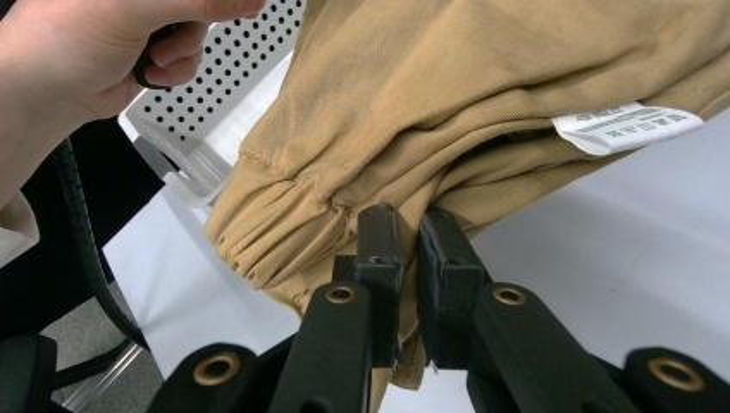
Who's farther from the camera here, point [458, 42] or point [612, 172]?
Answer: Point [612, 172].
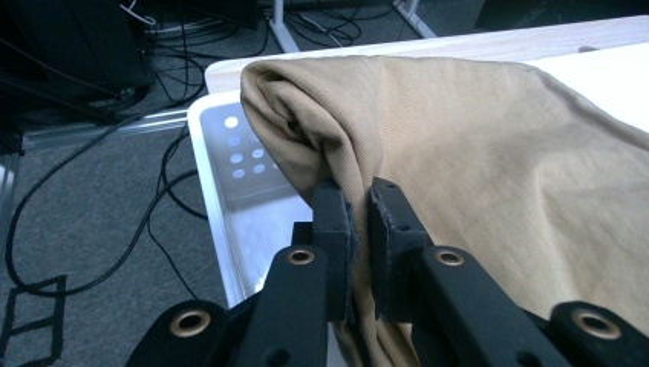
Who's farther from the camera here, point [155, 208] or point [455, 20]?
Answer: Point [455, 20].
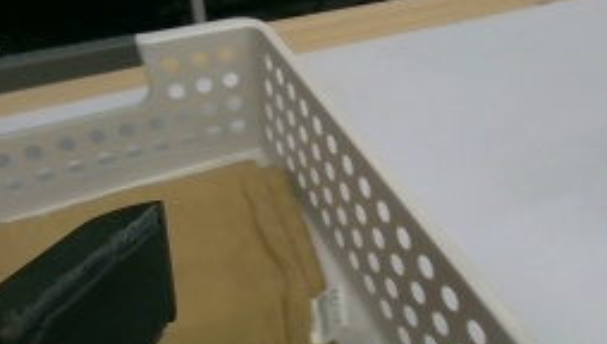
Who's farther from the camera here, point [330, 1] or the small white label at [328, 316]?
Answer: Point [330, 1].
